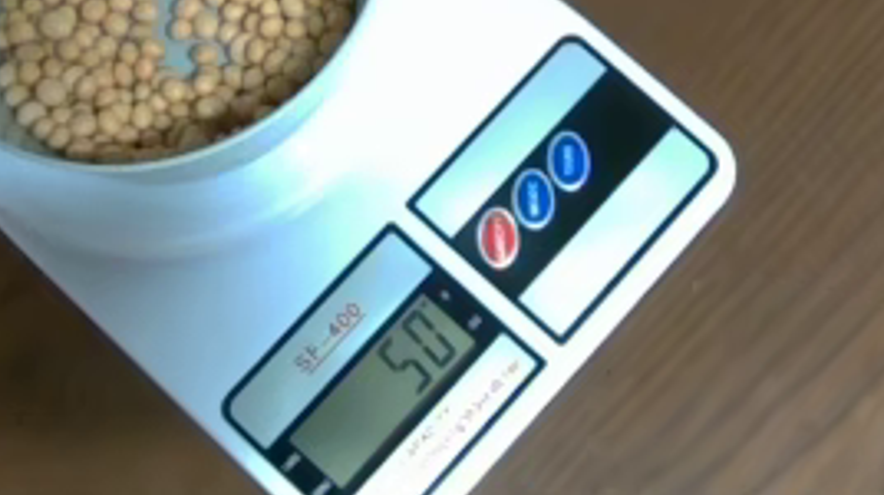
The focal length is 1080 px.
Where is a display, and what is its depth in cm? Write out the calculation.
Position in the image: (407, 364)
Endpoints: (314, 464), (450, 316)
Size in pixels = √((450 − 314)² + (464 − 316)²) = 201 px
True size ≈ 5.2 cm
Depth = focal length × true size ÷ size in pixels = 1080 × 5.2 ÷ 201 = 27.9 cm
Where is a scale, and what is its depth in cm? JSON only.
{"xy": [364, 275], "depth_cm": 28.5}
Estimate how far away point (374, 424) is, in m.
0.278
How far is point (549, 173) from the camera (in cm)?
29.0
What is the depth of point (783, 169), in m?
0.303
